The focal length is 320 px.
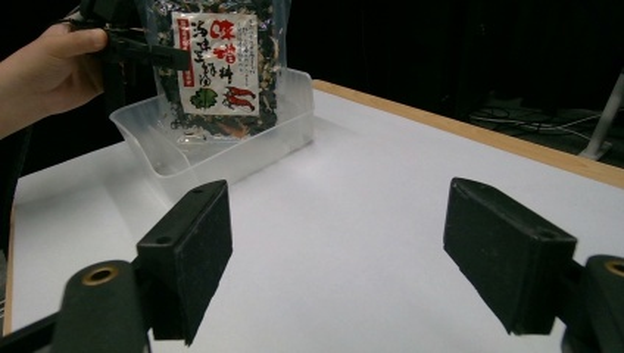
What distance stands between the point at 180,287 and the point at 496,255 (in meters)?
0.07

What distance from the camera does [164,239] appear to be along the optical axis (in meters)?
0.07

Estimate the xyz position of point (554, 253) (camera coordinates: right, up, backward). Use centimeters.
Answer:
(4.9, -1.6, -6.4)

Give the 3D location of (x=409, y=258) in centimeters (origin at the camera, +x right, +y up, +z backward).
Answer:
(8.5, -7.1, -27.6)

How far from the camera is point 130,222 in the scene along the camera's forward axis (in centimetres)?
35.9

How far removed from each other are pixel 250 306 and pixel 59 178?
38.4 cm

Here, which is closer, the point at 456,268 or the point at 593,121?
the point at 456,268

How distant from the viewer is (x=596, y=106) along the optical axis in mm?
1707

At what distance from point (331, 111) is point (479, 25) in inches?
48.69

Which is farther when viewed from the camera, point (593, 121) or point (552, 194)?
point (593, 121)

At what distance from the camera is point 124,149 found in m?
0.51

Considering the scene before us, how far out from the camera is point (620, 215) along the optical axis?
288mm

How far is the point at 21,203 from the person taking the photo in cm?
41.4

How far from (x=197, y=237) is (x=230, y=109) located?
35.8 centimetres

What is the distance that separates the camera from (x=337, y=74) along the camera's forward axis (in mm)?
1651

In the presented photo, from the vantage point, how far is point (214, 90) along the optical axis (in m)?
0.40

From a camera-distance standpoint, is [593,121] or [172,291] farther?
[593,121]

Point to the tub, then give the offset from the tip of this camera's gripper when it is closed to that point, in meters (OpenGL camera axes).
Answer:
(243, 156), offset (-0.090, 0.030, -0.270)
